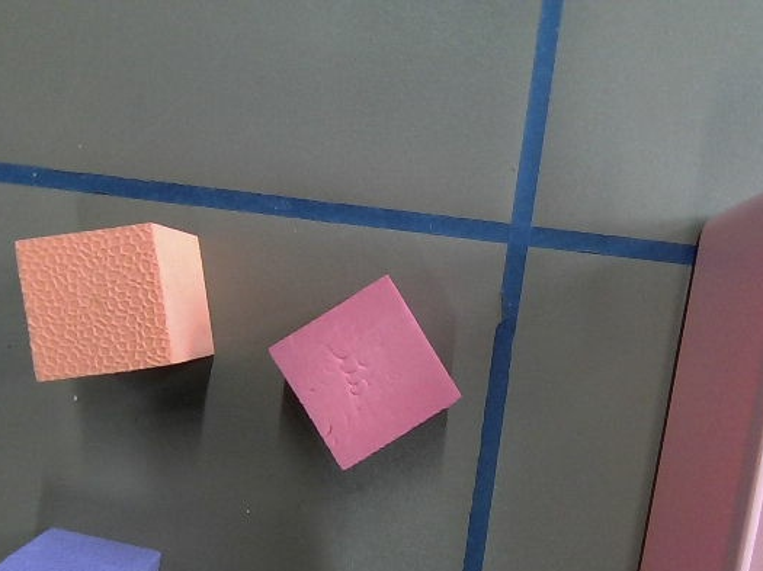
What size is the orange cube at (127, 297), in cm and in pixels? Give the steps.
Actual size ≈ 7.9 cm
Edge pixels: (27, 312), (204, 287)
Apparent size = √((204 − 27)² + (312 − 287)²) = 179 px
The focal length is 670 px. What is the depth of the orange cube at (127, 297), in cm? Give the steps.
Distance = focal length × actual size / apparent size = 670 × 7.9 / 179 = 29.6 cm
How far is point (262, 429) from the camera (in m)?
0.346
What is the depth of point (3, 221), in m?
0.341
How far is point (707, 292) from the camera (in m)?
0.313
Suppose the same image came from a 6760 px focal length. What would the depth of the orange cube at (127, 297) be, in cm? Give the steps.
Distance = focal length × actual size / apparent size = 6760 × 7.9 / 179 = 298.3 cm
